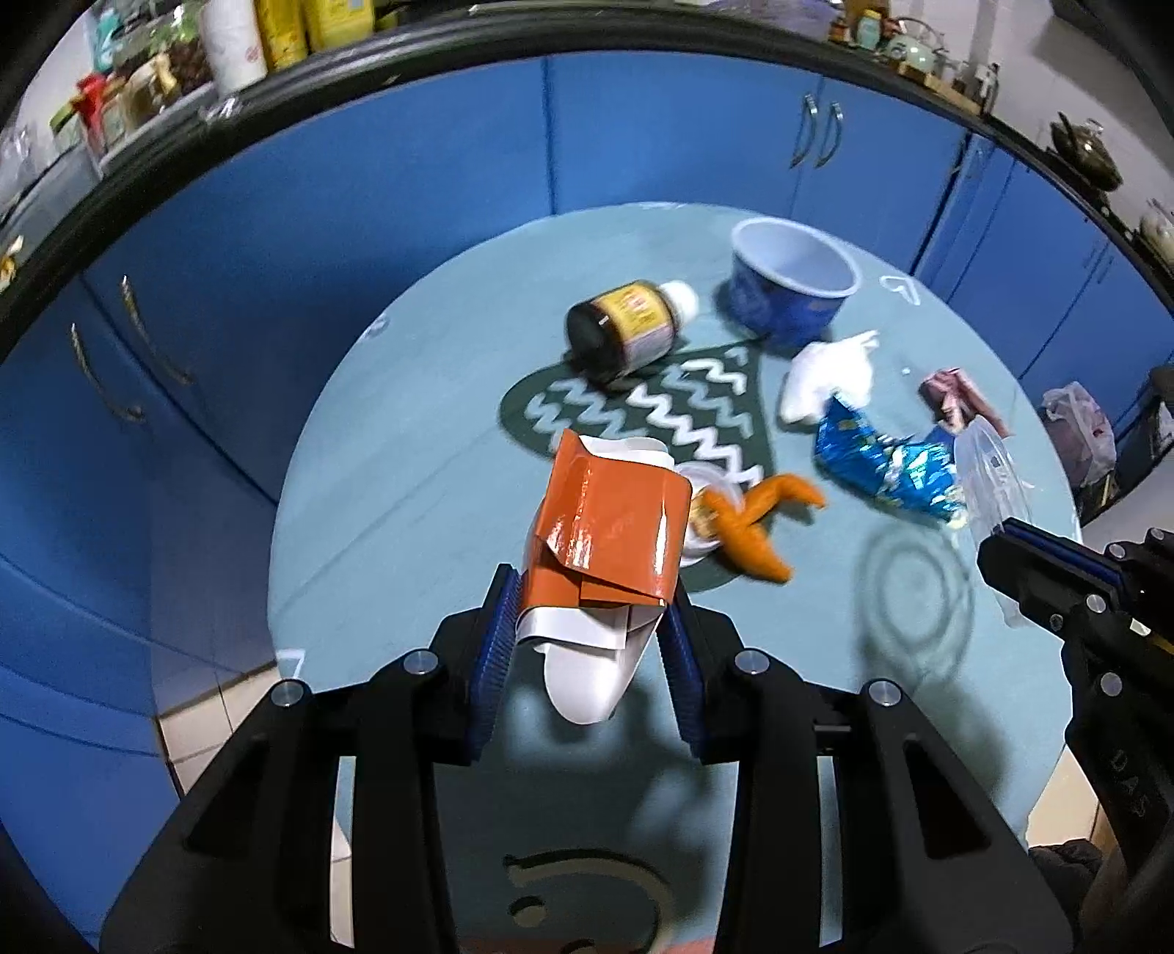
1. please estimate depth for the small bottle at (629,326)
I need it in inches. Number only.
8
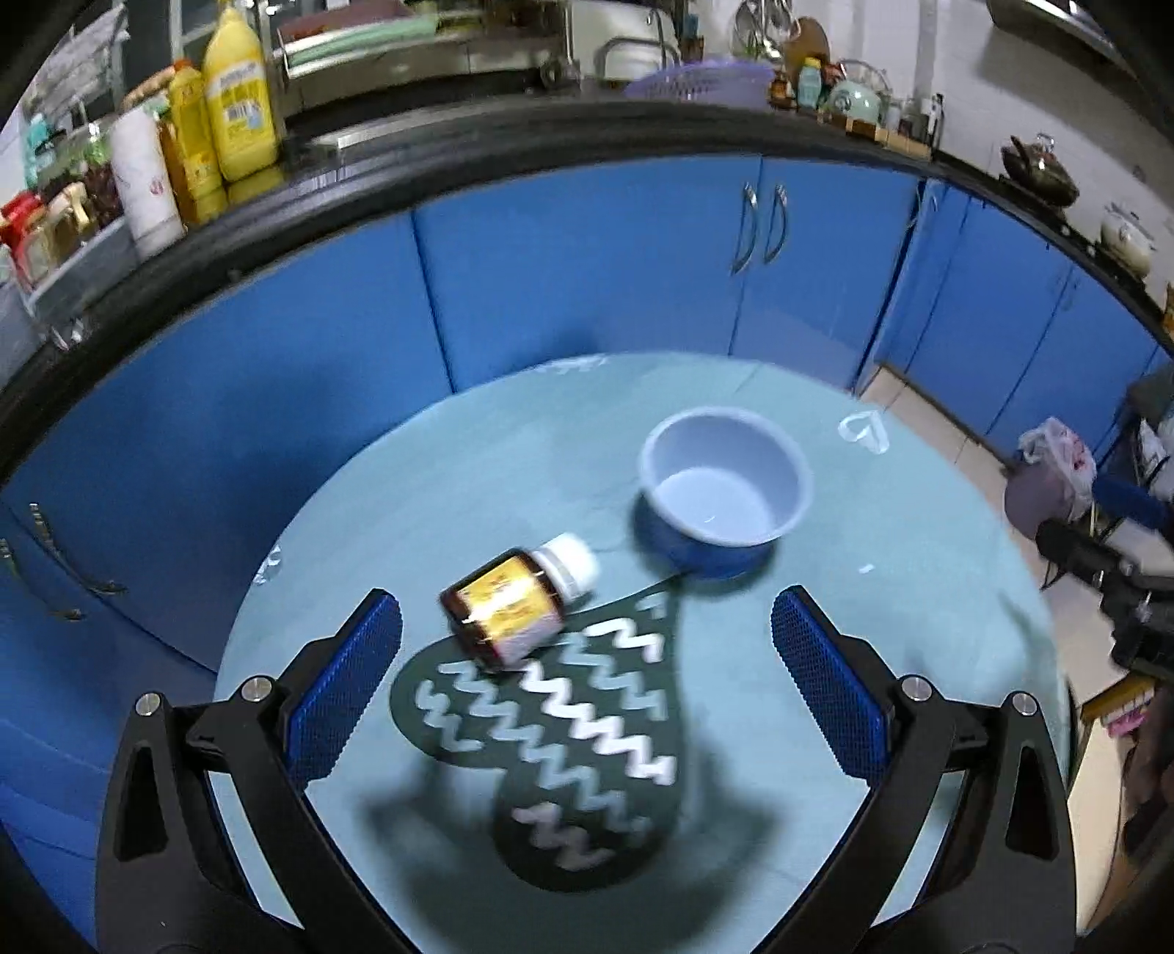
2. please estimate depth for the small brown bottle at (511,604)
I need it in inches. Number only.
7
